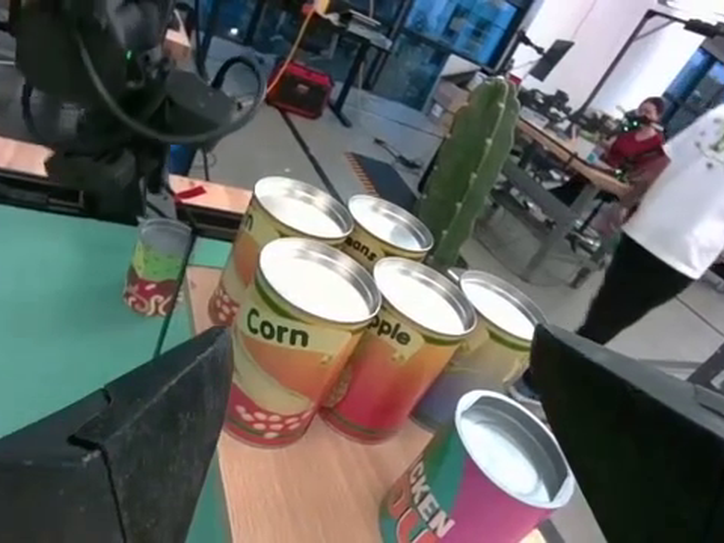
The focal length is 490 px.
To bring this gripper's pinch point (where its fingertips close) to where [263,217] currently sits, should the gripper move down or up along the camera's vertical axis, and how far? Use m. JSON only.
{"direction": "up", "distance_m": 0.050}

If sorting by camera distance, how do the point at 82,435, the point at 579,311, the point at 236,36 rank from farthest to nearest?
1. the point at 236,36
2. the point at 579,311
3. the point at 82,435

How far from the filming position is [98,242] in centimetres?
56.1

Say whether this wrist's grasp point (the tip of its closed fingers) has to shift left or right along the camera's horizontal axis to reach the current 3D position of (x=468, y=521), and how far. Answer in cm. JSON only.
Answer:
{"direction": "right", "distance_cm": 4.2}

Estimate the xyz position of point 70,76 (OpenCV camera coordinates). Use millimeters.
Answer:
(-183, -123, 300)

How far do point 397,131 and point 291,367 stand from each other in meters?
4.775

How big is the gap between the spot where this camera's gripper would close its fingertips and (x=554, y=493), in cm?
16.8

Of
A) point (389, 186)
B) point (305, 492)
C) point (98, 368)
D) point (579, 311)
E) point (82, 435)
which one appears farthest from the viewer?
point (389, 186)

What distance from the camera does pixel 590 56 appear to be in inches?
159.90

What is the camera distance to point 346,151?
3925 mm

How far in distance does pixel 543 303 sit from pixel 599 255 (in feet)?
2.772

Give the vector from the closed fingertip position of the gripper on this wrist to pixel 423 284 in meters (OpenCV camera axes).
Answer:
(0.030, -0.010, 0.192)

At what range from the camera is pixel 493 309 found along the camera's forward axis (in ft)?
1.040

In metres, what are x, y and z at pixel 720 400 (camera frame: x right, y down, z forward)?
(0.052, 0.019, 0.072)

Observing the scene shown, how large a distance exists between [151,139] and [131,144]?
0.016 m

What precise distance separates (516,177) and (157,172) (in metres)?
3.491

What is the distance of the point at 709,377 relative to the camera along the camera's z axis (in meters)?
2.653

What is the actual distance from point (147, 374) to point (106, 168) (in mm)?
328

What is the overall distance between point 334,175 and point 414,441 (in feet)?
10.392

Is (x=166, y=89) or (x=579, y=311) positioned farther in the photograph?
(x=579, y=311)

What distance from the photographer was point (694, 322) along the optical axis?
4102 mm

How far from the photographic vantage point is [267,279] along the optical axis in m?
0.234

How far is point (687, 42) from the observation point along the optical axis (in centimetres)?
392.3

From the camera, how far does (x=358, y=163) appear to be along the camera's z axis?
3.810 metres

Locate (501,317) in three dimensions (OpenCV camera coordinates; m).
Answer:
(0.088, 0.029, 0.314)

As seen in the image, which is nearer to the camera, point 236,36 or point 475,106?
point 475,106

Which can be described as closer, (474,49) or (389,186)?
(389,186)
